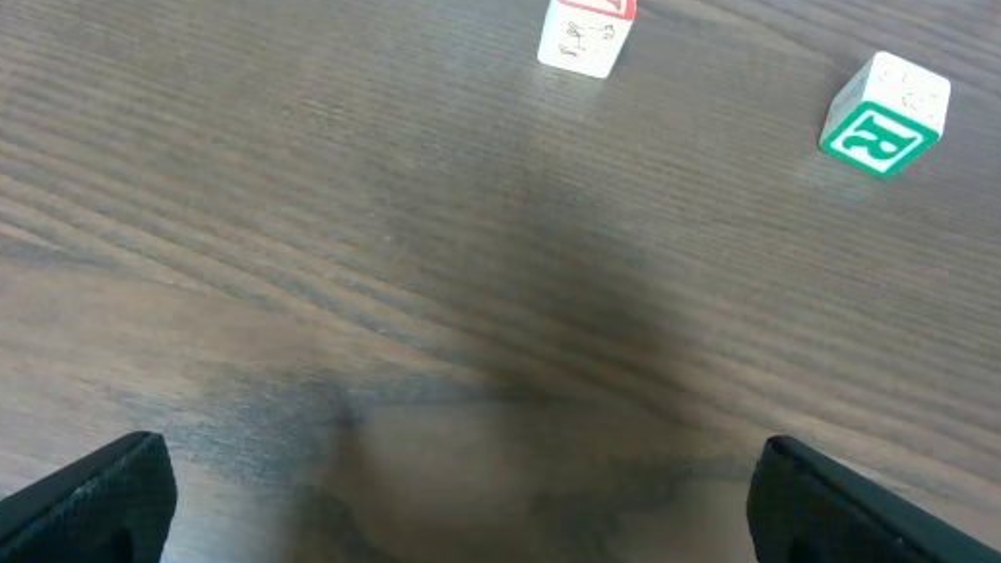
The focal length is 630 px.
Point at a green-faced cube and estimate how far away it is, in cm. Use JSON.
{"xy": [889, 107], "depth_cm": 22.6}
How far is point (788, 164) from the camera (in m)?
0.247
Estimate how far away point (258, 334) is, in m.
0.187
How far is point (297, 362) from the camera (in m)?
0.185
